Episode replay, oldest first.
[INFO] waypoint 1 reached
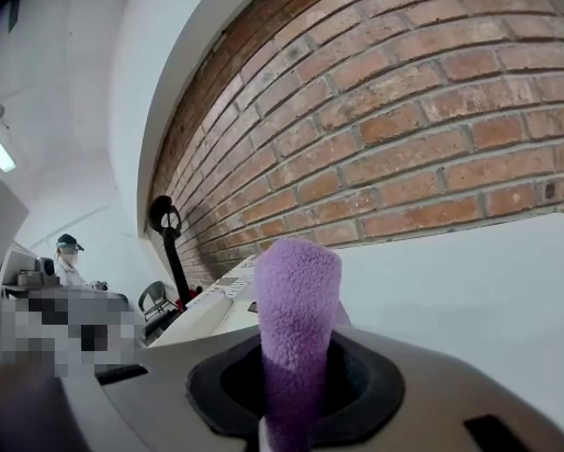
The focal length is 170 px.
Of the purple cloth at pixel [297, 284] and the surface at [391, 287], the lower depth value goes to the purple cloth at pixel [297, 284].
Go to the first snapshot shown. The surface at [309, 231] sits 16.6 inches from the camera.
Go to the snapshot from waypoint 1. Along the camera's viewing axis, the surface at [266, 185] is 17.9 inches out.
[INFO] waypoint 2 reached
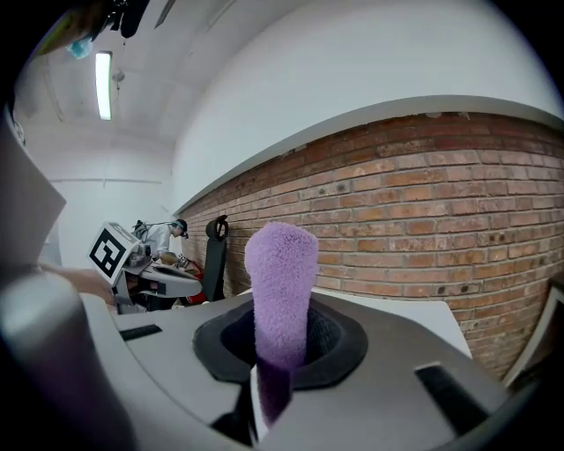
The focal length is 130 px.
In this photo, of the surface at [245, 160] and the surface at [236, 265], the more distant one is the surface at [236, 265].
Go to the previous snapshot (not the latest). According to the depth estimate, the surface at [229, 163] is 20.2 inches from the camera.
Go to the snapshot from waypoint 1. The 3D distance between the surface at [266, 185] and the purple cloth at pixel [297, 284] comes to 16.3 inches.
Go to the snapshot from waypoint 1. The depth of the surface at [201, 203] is 28.6 inches.
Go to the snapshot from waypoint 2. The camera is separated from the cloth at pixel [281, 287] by 2.6 inches.
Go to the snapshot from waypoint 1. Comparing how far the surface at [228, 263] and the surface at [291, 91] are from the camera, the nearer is the surface at [291, 91].
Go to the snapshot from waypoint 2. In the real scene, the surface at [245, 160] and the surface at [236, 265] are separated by 31.0 inches, point to point.
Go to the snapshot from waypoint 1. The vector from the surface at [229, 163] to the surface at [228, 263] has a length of 18.8 inches.
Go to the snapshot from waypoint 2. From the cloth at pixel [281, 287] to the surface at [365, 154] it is 23.2 inches.
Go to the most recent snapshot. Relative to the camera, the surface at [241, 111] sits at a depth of 27.7 inches.
